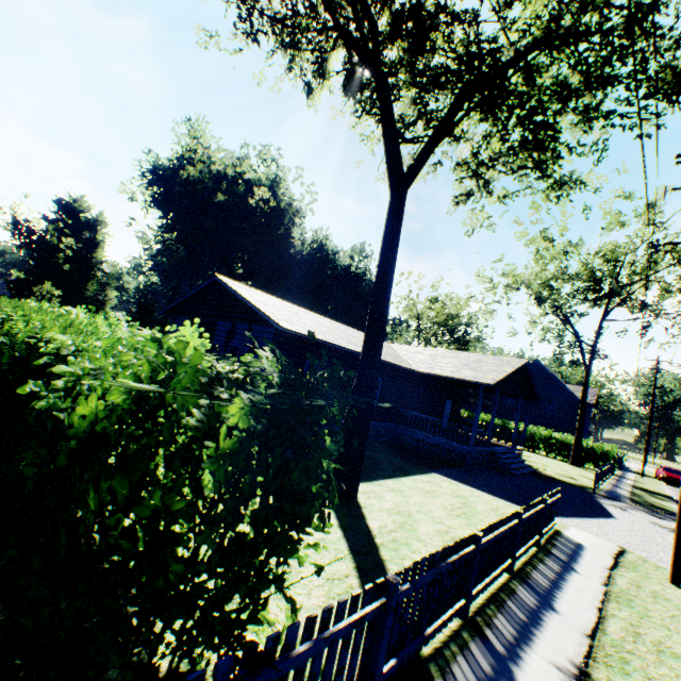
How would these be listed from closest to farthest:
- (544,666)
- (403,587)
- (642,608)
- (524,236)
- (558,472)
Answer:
(403,587) → (544,666) → (642,608) → (558,472) → (524,236)

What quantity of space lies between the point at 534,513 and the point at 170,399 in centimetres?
925

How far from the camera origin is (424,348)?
2562 centimetres

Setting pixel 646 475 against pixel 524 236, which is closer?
pixel 524 236

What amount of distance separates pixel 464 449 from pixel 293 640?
1688 centimetres

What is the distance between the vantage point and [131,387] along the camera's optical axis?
191 cm

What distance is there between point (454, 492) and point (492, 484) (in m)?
3.75

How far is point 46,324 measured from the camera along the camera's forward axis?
4.50 m

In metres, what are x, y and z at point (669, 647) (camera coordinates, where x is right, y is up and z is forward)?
(5.38, -5.01, 5.56)

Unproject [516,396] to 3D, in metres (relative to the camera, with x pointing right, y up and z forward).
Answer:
(11.99, -3.80, 23.19)

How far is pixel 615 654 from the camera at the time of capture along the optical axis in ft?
16.6

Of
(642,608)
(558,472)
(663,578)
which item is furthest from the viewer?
(558,472)

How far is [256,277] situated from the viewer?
5609 cm

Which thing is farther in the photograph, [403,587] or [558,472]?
[558,472]

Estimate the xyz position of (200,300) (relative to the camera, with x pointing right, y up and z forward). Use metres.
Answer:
(-7.73, 2.20, 18.81)

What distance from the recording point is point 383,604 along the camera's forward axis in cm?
345

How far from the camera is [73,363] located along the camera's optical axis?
2.49m

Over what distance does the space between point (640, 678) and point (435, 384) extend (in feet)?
66.1

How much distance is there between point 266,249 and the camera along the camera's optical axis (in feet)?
155

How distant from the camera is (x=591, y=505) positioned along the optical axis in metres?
15.3

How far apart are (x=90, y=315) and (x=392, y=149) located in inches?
391

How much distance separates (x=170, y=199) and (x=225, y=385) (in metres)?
46.3

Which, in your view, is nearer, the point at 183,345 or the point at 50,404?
the point at 183,345
